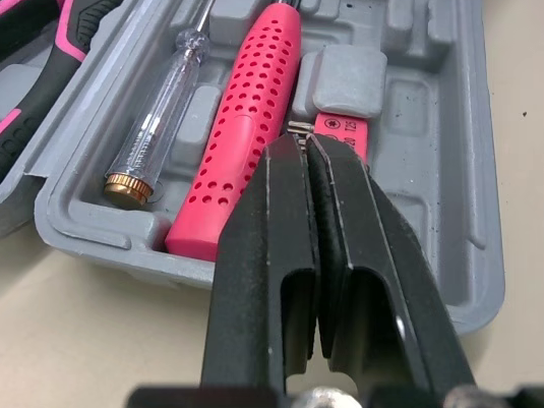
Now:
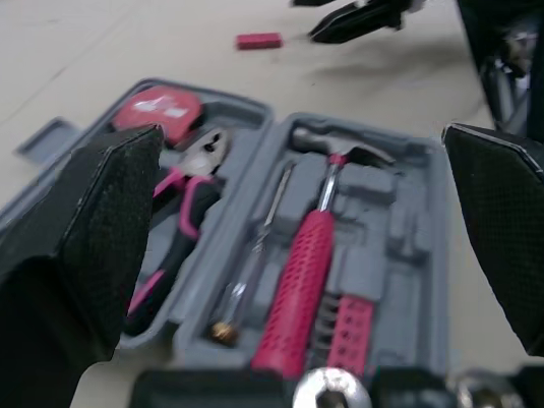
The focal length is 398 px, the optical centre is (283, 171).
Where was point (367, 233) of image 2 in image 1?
[353, 34]
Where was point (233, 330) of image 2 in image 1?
[141, 182]
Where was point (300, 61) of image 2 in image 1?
out of view
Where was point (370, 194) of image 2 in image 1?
out of view
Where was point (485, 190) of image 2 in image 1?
on the gripper
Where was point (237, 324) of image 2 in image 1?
[148, 172]
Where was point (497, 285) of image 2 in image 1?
on the gripper
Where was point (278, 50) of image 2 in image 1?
out of view
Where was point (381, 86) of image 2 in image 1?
out of view
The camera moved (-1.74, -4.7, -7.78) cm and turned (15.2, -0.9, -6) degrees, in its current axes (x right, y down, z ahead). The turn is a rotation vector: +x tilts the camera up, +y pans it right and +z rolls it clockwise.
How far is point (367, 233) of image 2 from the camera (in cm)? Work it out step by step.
Match in image 1: (353, 34)
Lens distortion: small
With the camera's turn undone = (353, 34) rotated by (-15.2, 0.9, 6) degrees = (364, 152)
Disparity in y = 152 - 233 = -81 px
Pixels from centre = 152 - 171 = -19 px
Depth = (focal length × move down - pixels from centre × move ahead) / disparity = (398 × (-4.7) - (-19) × (-7.78)) / (-81) = (-1870.6 - 147.82) / (-81) = -2018.42 / (-81) = 24.9 cm
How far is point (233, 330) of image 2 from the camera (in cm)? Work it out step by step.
Match in image 1: (141, 182)
Lens distortion: small
With the camera's turn undone = (141, 182) rotated by (-15.2, 0.9, 6) degrees = (137, 275)
Disparity in x = 137 - 233 = -96 px
Pixels from centre = 137 - 283 = -146 px
Depth = (focal length × move right - pixels from centre × move ahead) / disparity = (398 × (-1.74) - (-146) × (-7.78)) / (-96) = (-692.52 - 1135.88) / (-96) = -1828.4 / (-96) = 19.0 cm
